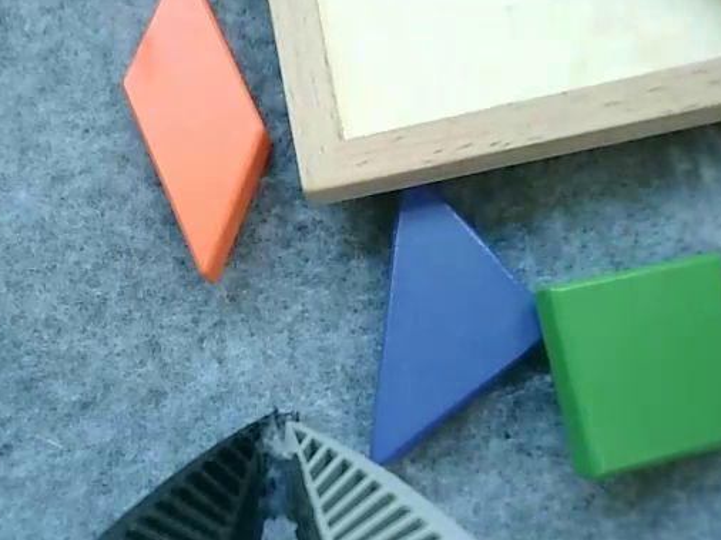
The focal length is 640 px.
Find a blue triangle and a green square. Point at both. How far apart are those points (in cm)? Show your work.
Blue triangle: at (449, 329), depth ≈ 12.5 cm
Green square: at (651, 362), depth ≈ 11.2 cm
Difference in the image plane ≈ 3.3 cm
Depth difference = 12.5 − 11.2 = 1.3 cm
Total distance = √(difference in the image plane² + depth difference²) = √(3.3² + 1.3²) = 3.5 cm
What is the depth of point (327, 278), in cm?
14.1
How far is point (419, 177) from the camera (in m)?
0.126
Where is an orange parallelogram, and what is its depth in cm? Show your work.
Position in the image: (200, 128)
Opposite edges: (150, 153), (257, 109)
Apparent size = √((257 − 150)² + (153 − 109)²) = 116 px
True size ≈ 2.6 cm
Depth = focal length × true size / apparent size = 640 × 2.6 / 116 = 14.3 cm
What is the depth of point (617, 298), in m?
0.113
